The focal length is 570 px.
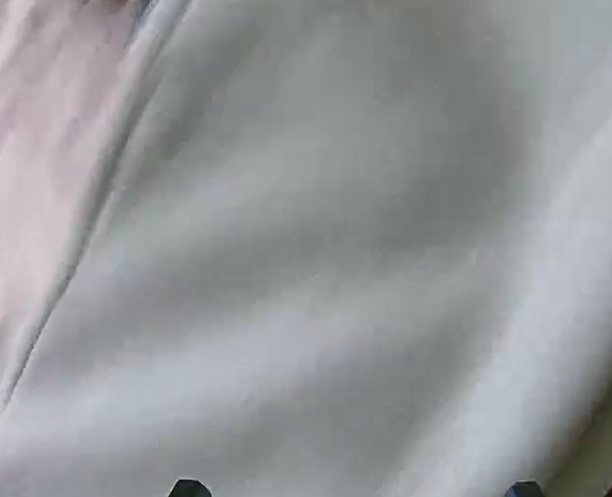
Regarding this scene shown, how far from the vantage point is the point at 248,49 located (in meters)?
0.21

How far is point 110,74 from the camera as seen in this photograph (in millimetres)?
249

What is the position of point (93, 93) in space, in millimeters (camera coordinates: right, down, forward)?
(-101, -78, 254)

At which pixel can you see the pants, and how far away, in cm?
(406, 179), 17.7 cm

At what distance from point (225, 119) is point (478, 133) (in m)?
0.09

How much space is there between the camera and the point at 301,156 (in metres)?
0.19

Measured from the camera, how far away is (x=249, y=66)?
0.21 meters

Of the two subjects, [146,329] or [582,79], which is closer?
[582,79]

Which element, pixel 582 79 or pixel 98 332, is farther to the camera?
pixel 98 332

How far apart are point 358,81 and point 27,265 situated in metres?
0.19

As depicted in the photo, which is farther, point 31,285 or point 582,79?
point 31,285

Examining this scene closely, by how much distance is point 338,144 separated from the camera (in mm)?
188

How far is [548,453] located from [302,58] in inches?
6.08

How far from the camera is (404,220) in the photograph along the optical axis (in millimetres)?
178

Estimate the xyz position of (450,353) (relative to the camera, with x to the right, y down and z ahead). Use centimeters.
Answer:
(4.4, 3.1, 16.6)

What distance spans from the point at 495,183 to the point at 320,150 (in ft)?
0.19

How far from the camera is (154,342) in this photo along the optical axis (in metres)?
0.22

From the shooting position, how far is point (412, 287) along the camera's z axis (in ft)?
0.57
